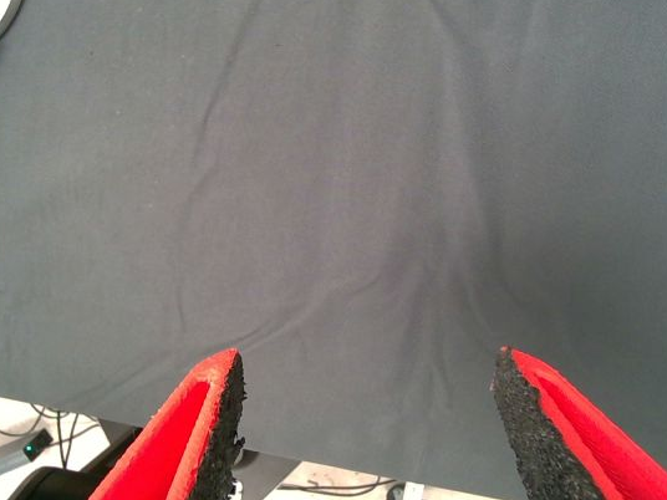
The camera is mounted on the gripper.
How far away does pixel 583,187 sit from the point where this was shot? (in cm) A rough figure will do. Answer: Around 26 cm
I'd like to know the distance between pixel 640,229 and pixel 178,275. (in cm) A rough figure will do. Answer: Around 27 cm
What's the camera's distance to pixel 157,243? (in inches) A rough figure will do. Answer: Around 11 in
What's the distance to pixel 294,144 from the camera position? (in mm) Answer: Around 267 mm
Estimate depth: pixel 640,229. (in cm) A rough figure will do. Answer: Around 27 cm
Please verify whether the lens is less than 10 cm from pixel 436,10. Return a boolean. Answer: False
